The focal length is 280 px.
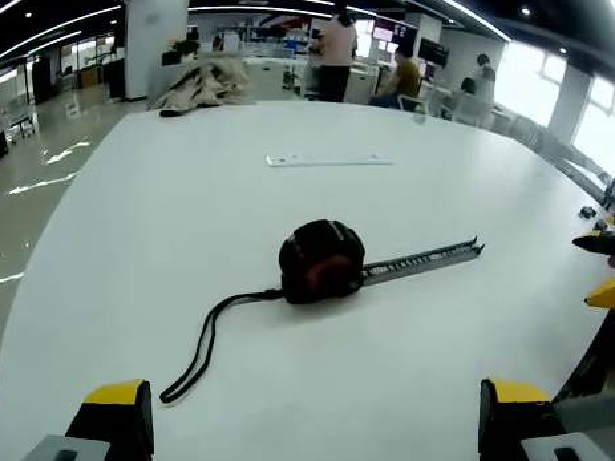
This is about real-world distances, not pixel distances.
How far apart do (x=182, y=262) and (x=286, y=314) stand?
14.7cm

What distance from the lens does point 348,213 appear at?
0.45 meters

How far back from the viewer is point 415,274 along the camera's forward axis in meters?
0.35

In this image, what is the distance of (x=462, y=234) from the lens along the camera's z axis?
446 mm

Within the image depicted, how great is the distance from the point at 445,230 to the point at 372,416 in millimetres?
347

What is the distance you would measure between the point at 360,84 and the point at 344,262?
357.1cm

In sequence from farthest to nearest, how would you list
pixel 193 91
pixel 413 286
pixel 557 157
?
pixel 557 157 → pixel 193 91 → pixel 413 286

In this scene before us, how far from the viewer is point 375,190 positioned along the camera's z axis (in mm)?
524

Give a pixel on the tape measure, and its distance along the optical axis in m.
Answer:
[322,259], 0.260 m

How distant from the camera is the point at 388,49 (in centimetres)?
324.7

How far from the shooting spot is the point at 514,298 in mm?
333

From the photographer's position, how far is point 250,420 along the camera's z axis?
0.634 ft

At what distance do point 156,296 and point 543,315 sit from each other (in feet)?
1.77

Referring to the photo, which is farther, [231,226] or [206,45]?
[206,45]

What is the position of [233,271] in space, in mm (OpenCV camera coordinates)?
(-89, 48, 323)

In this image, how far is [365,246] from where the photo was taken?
38.7cm

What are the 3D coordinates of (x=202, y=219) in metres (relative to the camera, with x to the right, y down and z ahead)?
(-0.154, -0.017, 0.394)

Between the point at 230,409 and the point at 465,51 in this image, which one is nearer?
the point at 230,409
